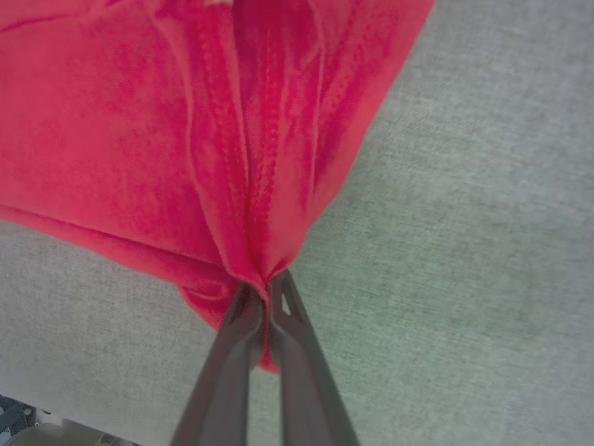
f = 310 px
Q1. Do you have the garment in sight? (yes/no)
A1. yes

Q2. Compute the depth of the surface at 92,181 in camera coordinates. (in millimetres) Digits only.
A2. 98

